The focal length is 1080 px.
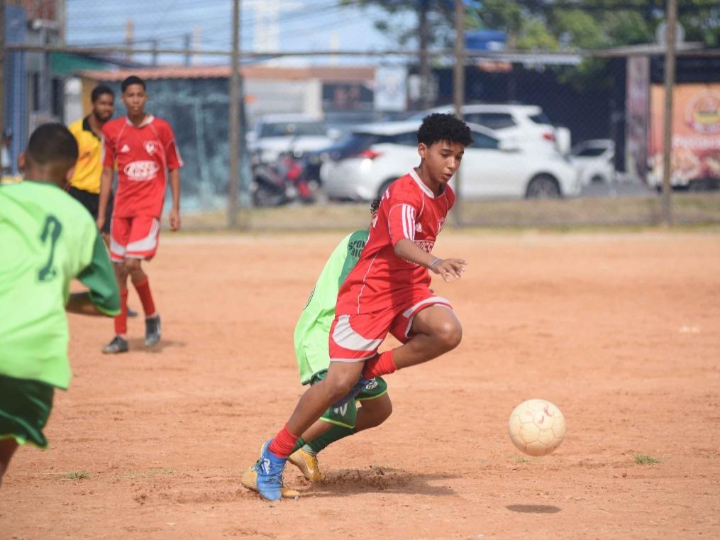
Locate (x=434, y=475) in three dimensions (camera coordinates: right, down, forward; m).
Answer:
(0.40, 1.10, 5.73)

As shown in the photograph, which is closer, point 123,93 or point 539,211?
point 123,93

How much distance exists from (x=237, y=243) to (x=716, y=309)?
832 centimetres

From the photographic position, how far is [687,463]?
233 inches

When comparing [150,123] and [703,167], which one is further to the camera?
[703,167]

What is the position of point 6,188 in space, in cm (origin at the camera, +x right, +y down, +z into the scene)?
(-126, -29, 388)

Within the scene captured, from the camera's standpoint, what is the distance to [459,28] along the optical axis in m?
18.1

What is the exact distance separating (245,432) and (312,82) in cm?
5491

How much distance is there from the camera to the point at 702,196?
20.9 metres

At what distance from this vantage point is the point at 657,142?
23314 millimetres

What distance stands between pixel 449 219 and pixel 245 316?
330 inches

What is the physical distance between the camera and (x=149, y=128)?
30.8 feet

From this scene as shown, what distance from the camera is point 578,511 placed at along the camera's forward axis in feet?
16.4

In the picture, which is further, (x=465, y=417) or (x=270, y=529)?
(x=465, y=417)

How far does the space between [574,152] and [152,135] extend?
27.1 metres

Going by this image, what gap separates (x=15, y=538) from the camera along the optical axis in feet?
15.0

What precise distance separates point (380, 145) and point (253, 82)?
142 feet

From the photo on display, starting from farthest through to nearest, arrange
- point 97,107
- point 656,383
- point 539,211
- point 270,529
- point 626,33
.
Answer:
point 626,33
point 539,211
point 97,107
point 656,383
point 270,529

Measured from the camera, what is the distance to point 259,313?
448 inches

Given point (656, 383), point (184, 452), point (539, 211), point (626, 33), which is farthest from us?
point (626, 33)

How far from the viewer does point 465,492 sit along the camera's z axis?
17.6ft

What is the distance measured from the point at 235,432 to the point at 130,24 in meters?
32.3

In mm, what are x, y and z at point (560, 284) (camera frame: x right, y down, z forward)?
(2464, 175, 13252)
